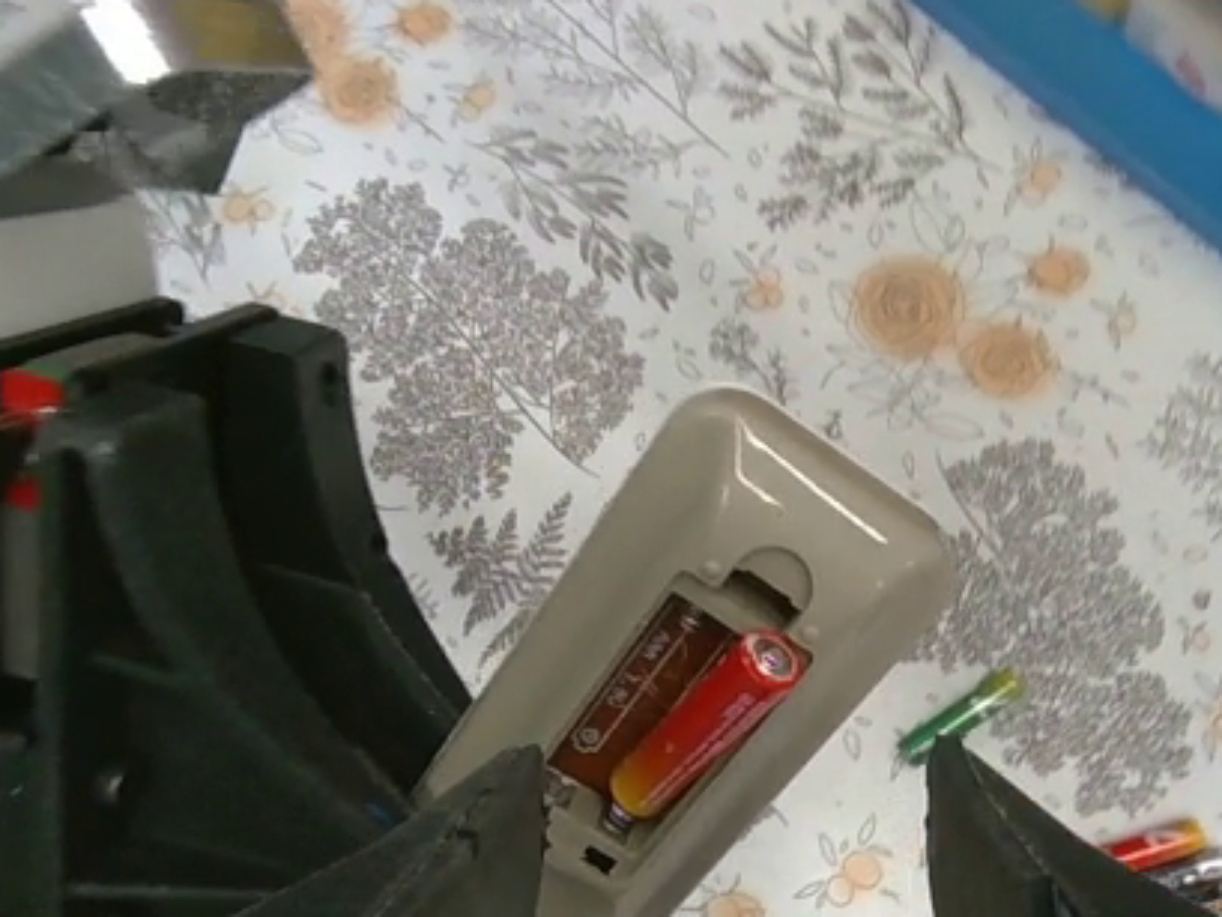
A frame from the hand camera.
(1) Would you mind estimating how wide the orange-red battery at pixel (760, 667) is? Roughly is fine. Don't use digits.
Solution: One centimetre.
